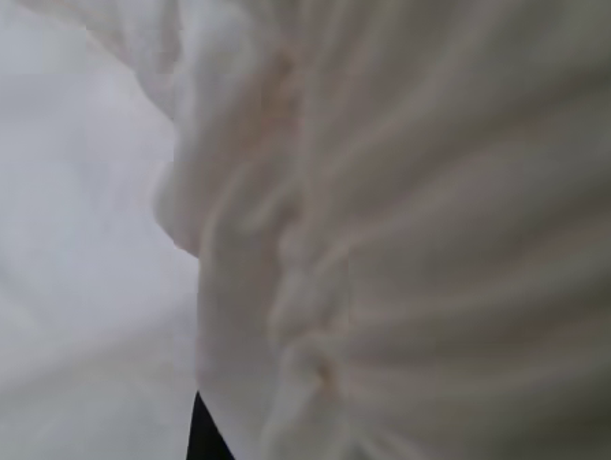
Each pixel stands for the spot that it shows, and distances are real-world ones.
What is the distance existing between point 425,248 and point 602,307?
0.093 feet

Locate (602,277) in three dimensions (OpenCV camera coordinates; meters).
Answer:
(0.047, 0.008, 0.090)

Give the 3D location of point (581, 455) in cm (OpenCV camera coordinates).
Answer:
(3.9, 3.2, 8.0)

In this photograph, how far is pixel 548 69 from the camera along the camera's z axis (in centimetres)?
8.9

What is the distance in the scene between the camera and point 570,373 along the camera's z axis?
85 millimetres

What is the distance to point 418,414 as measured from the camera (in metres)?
0.086

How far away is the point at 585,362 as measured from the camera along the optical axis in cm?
8.5

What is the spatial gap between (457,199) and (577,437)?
4.2 cm

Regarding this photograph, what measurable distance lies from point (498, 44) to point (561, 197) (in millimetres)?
28

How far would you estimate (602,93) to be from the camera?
100 mm

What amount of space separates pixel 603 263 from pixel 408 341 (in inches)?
1.31

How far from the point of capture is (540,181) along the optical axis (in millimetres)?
97

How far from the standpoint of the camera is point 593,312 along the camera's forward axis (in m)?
0.088

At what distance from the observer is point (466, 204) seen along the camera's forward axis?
9.9 centimetres

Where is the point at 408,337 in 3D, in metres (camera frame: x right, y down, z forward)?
(0.017, 0.018, 0.094)

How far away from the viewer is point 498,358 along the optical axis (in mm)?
89

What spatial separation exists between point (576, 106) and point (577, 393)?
50mm

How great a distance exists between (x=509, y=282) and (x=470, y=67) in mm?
36
